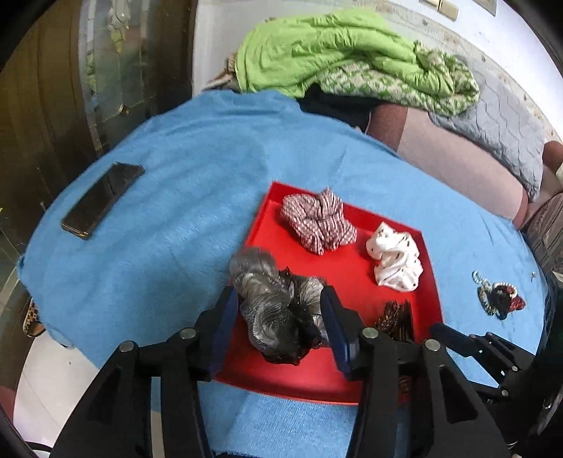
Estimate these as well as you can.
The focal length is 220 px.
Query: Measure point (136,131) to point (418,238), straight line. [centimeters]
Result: 64.4 cm
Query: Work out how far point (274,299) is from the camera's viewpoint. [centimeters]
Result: 12.9 cm
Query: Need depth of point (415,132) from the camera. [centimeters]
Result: 51.0 cm
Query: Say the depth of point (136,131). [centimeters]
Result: 41.3 cm
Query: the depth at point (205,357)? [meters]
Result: 0.066 m
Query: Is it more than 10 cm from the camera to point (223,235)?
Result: Yes
